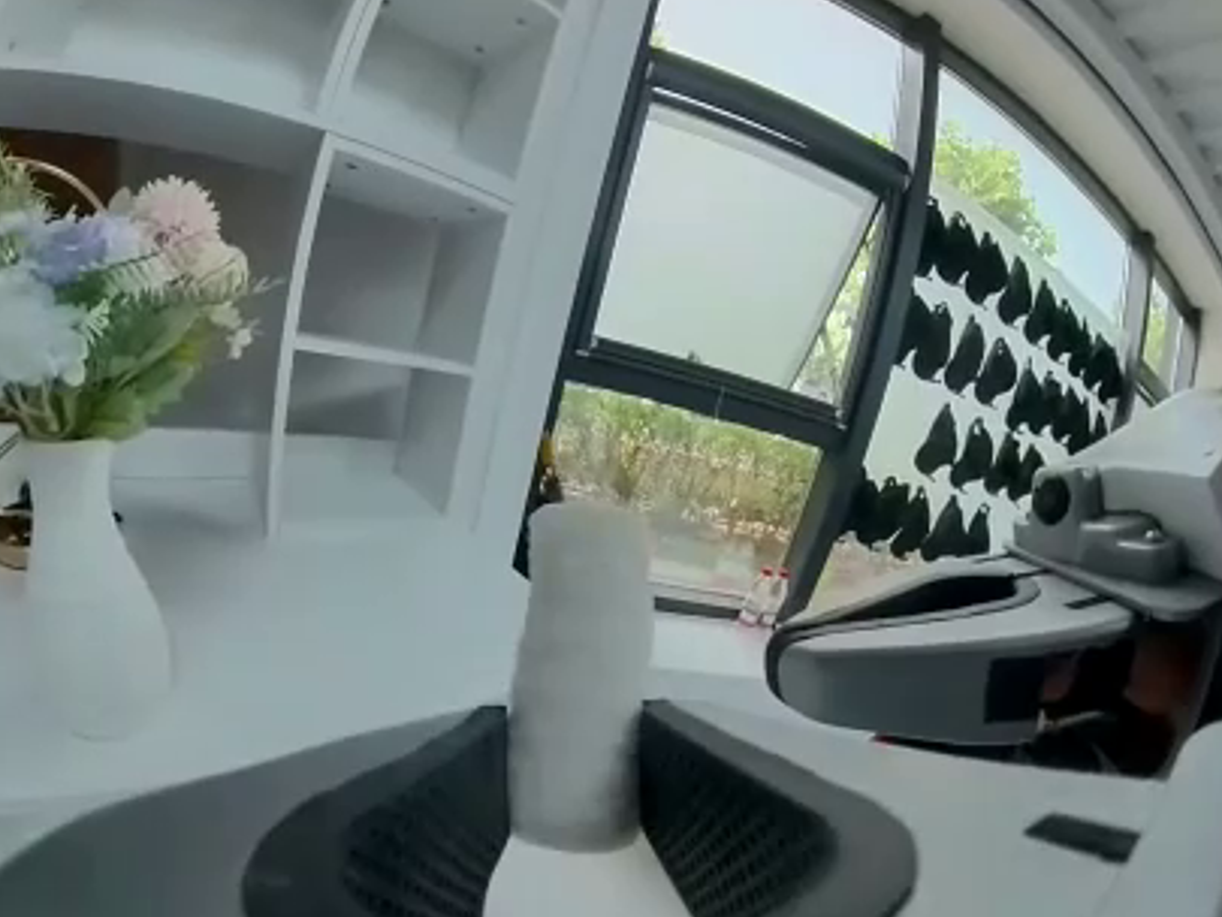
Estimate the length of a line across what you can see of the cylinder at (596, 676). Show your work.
Actual span ≈ 3.1 cm
Opposite edges: (514, 670), (646, 681)
Span in pixels = sqrt((646 - 514)^2 + (681 - 670)^2) = 132 px
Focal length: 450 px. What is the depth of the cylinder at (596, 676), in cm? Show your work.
Distance from the camera = focal length * actual span / span in pixels = 450 * 3.1 / 132 = 10.6 cm
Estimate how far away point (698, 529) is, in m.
1.50
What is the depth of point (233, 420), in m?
0.77
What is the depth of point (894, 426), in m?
1.39
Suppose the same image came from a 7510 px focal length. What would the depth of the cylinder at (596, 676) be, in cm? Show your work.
Distance from the camera = focal length * actual span / span in pixels = 7510 * 3.1 / 132 = 176.4 cm
